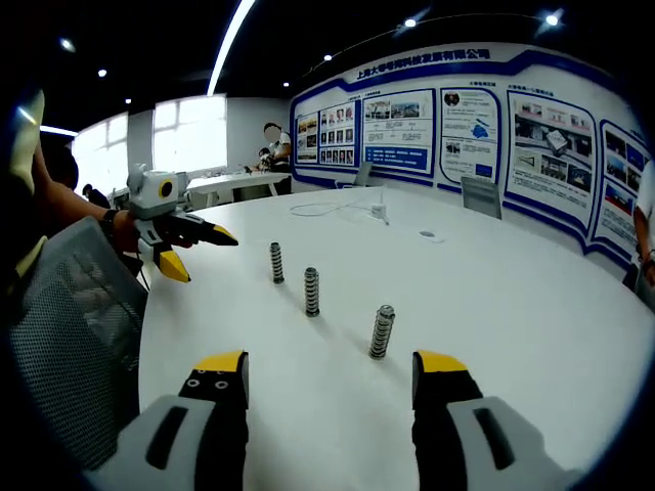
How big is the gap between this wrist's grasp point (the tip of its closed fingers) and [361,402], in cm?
6.6

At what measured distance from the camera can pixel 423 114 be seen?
188.1 centimetres

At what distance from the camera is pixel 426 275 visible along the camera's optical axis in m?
0.327

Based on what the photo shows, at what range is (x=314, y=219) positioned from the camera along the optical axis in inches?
23.76

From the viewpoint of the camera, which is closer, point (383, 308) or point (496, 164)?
point (383, 308)

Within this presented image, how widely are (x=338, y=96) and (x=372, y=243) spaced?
3486 millimetres

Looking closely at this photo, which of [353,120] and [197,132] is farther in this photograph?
[197,132]

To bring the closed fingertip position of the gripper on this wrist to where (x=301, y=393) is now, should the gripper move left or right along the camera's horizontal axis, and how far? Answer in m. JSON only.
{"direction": "left", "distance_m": 0.029}

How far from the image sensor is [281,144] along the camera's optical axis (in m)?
2.485

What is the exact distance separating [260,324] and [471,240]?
528 mm

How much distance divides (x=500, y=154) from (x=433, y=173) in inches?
32.39

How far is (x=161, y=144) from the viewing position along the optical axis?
2792mm

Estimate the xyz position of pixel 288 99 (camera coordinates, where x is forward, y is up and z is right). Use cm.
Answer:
(403.2, 354.6, -100.5)

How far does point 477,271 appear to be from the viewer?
336 mm

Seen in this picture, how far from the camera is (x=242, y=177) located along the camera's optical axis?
220.5 cm

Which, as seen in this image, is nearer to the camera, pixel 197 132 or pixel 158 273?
pixel 158 273

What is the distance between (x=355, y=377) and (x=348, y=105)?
3.494m

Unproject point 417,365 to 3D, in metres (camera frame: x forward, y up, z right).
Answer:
(0.086, -0.054, 0.041)

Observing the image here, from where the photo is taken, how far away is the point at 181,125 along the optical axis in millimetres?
2904

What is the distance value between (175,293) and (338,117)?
355.8 cm

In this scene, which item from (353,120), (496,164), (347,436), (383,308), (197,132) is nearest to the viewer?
(347,436)

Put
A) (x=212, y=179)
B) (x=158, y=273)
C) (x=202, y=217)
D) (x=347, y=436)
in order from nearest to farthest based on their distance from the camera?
(x=347, y=436), (x=158, y=273), (x=202, y=217), (x=212, y=179)

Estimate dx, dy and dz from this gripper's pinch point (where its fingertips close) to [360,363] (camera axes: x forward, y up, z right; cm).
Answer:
(5.6, -4.2, 2.3)

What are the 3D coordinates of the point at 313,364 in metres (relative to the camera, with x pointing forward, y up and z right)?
(0.180, -0.104, -0.016)

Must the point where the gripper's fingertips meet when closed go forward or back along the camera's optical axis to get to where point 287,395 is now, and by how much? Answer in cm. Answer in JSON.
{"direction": "forward", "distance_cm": 2.2}

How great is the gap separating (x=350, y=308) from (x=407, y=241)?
26.5cm

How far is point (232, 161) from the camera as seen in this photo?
12.598 ft
